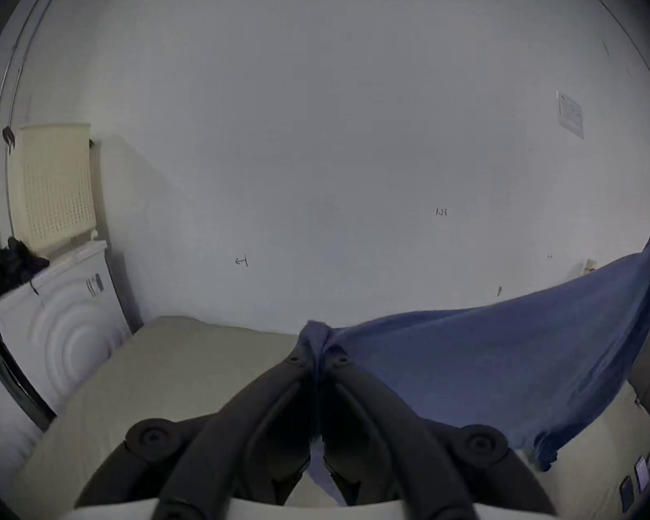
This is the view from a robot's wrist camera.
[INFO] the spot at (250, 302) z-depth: 0.804m
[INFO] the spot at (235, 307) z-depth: 0.817m
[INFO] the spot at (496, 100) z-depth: 0.493m
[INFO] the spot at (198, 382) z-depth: 0.550m
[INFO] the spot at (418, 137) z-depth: 0.571m
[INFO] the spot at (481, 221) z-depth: 0.653m
